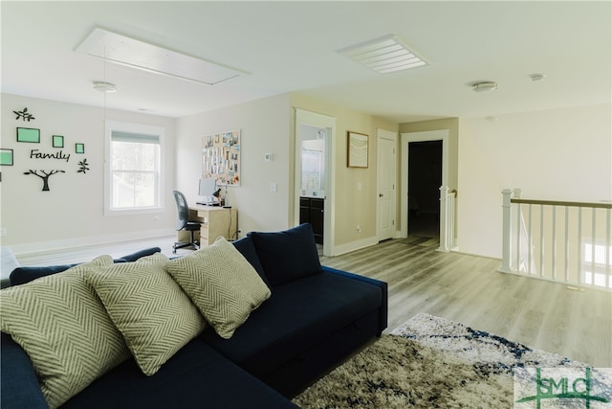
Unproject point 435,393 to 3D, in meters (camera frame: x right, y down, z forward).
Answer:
(0.74, 1.08, 1.87)

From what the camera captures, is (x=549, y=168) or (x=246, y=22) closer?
(x=246, y=22)

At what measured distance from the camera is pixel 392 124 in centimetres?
656

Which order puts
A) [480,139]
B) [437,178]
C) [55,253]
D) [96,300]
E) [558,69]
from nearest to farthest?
[96,300]
[558,69]
[55,253]
[480,139]
[437,178]

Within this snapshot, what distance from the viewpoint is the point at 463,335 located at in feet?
8.36

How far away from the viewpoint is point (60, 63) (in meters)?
3.46

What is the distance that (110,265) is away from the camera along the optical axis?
1.54 m

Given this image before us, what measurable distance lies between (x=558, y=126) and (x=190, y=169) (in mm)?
6601

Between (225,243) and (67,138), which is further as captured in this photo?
(67,138)

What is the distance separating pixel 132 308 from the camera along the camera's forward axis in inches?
53.8

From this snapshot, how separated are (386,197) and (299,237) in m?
4.19

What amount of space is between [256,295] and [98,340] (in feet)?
2.75

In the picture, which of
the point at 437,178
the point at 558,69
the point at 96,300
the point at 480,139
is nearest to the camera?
the point at 96,300

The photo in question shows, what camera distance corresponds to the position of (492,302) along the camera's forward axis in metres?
3.30

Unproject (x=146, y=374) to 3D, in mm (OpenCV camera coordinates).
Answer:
(-638, 678, 1311)

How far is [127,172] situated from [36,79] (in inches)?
96.4

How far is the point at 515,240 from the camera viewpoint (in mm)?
5043

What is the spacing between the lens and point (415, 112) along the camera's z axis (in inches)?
221

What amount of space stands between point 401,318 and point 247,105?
383cm

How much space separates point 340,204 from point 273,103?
1.89m

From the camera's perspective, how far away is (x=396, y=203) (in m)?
6.78

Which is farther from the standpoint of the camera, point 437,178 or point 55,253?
point 437,178

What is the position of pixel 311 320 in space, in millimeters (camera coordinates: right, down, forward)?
(30, 659, 1863)
